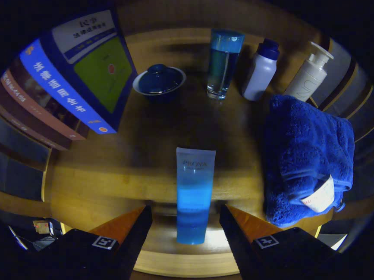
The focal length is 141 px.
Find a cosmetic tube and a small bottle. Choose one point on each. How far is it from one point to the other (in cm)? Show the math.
Cosmetic tube: at (194, 193), depth ≈ 14.3 cm
Small bottle: at (261, 73), depth ≈ 13.9 cm
Gap in the image plane ≈ 19.5 cm
Depth gap = 14.3 - 13.9 = 0.4 cm
Straight-line distance = √(gap in the image plane² + depth gap²) = √(19.5² + 0.4²) = 19.5 cm
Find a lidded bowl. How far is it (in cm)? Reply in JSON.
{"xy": [159, 82], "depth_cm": 16.1}
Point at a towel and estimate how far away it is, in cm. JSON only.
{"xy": [306, 157], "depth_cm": 9.4}
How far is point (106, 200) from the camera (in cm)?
16.1
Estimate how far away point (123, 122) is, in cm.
20.1
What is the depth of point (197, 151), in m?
0.172
